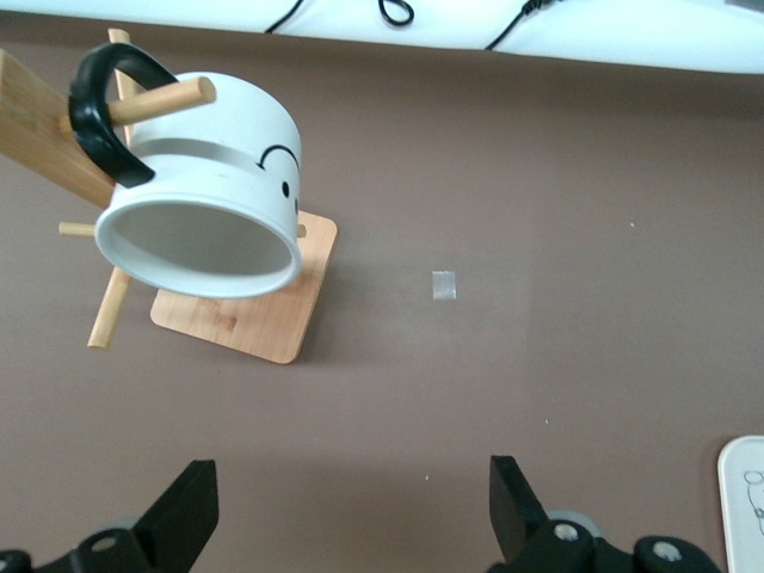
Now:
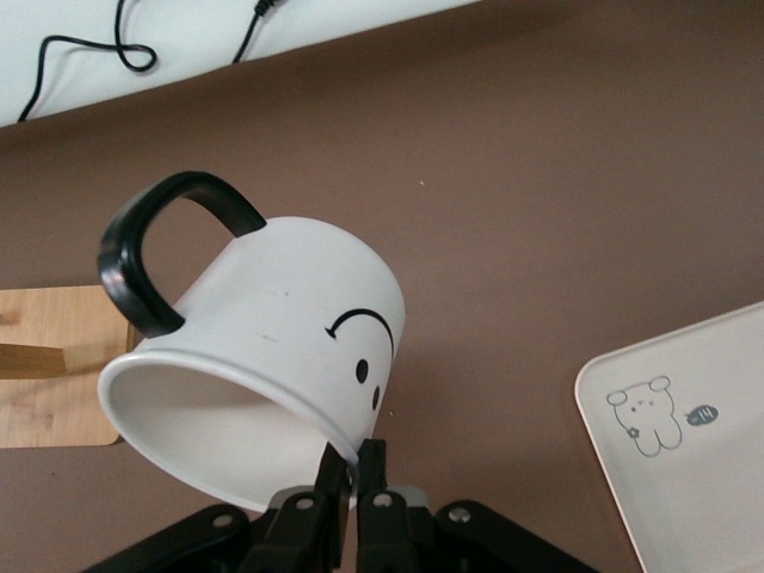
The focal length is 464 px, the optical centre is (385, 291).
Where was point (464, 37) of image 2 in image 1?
[709, 102]
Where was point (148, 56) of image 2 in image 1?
[406, 14]
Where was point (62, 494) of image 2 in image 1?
[223, 394]
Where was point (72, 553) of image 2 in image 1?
[221, 449]
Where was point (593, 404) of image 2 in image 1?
[731, 474]
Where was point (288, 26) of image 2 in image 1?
[544, 32]
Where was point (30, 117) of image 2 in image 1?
[276, 32]
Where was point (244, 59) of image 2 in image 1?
[496, 48]
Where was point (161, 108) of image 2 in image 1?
[406, 67]
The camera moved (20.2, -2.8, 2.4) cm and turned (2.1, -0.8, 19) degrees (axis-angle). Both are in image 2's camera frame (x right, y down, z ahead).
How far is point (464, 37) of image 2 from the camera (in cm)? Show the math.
Match in image 1: (709, 102)
Lens distortion: small
With the camera's turn undone = (709, 102) rotated by (-2.1, 0.8, -19) degrees = (637, 25)
Shift in x = 637 - 464 = 173 px
Pixels from centre = 637 - 385 = 252 px
Depth = (focal length · move right - pixels from centre · move ahead) / shift = (464 · 20.2 - 252 · 2.4) / 173 = (9372.8 - 604.8) / 173 = 8768 / 173 = 50.7 cm
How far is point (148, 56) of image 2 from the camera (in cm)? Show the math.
Match in image 1: (406, 14)
Lens distortion: small
With the camera's turn undone = (406, 14) rotated by (-2.1, 0.8, -19) degrees = (325, 43)
Shift in x = 325 - 148 = 177 px
Pixels from centre = 325 - 385 = -60 px
Depth = (focal length · move right - pixels from centre · move ahead) / shift = (464 · 20.2 - (-60) · 2.4) / 177 = (9372.8 - (-144)) / 177 = 9516.8 / 177 = 53.8 cm
